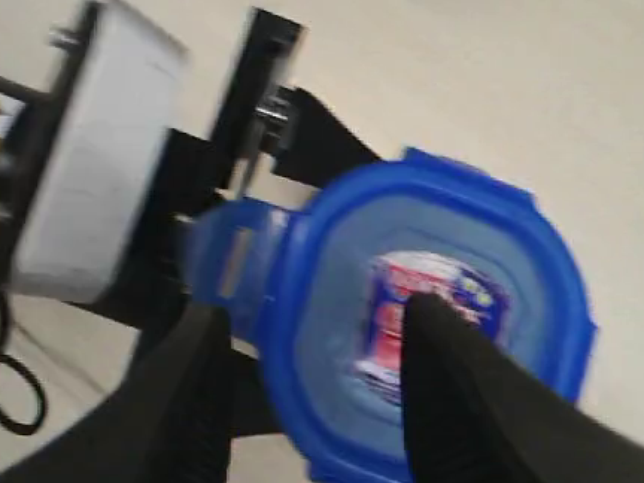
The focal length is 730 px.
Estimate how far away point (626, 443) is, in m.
0.073
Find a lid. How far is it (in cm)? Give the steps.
Location: (422, 222)
Endpoints: (279, 413), (549, 224)
Span in pixels = √((549 − 279)² + (413 − 224)²) = 330 px
True span ≈ 7.5 cm
Distance = focal length × true span ÷ span in pixels = 730 × 7.5 ÷ 330 = 16.6 cm
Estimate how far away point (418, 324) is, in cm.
10.4
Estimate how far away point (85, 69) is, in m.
0.179
